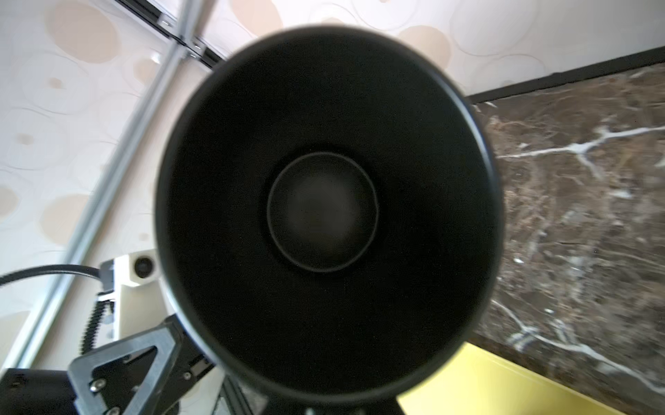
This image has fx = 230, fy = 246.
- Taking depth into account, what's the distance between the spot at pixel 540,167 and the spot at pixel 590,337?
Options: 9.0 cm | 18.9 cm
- 18.9 cm
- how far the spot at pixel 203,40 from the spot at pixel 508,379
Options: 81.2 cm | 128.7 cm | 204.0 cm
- 81.2 cm
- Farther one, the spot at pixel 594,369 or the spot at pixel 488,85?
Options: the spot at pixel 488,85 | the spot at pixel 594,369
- the spot at pixel 488,85
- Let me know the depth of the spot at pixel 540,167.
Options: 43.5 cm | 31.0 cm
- 31.0 cm
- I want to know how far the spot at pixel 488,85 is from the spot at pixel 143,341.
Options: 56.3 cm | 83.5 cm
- 56.3 cm
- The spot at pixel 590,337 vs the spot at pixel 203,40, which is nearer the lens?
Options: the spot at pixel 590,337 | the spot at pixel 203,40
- the spot at pixel 590,337
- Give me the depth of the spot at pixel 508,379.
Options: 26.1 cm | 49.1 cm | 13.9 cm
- 26.1 cm
